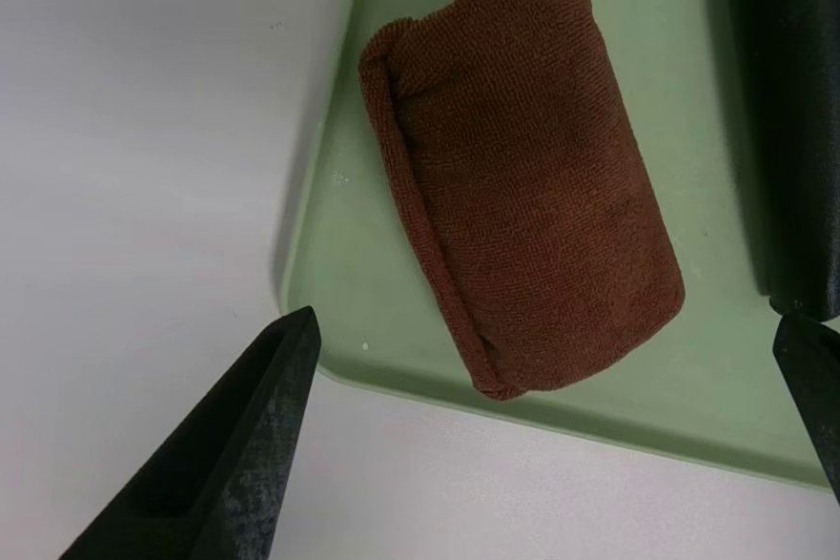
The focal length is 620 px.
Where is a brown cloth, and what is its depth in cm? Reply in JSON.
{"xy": [492, 96], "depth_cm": 16.1}
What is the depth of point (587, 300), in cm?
19.0
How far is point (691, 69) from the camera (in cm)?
22.7
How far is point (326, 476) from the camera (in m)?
0.269
